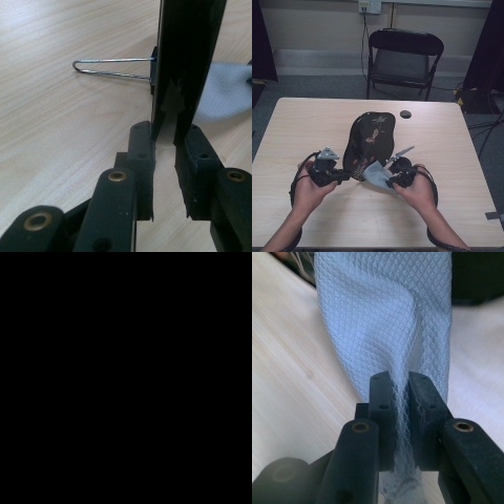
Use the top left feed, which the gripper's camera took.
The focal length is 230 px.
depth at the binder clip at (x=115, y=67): 219 mm
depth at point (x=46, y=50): 217 mm
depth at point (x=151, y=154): 83 mm
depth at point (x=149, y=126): 104 mm
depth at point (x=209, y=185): 75 mm
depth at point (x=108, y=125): 189 mm
